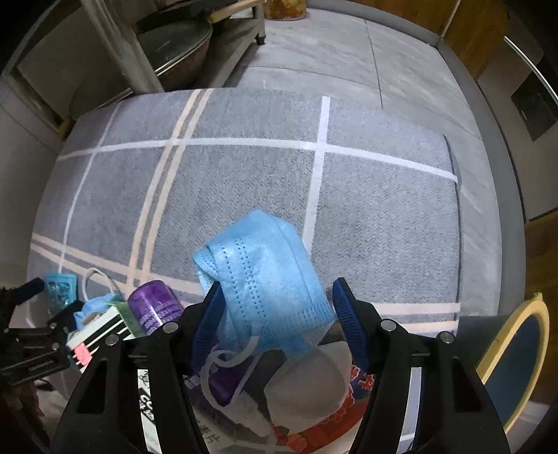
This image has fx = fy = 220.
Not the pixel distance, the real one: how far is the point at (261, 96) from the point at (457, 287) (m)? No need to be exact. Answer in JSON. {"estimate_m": 0.24}
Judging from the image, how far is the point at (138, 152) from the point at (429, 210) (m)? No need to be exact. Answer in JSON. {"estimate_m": 0.27}
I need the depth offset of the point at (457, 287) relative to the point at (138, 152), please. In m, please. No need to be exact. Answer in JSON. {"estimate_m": -0.04}
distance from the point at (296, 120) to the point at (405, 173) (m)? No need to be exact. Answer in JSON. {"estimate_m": 0.10}
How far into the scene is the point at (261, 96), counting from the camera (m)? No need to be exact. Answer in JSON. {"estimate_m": 0.17}
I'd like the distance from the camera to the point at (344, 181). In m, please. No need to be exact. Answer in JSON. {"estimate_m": 0.15}
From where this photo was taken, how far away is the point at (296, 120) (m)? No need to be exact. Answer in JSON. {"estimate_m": 0.17}
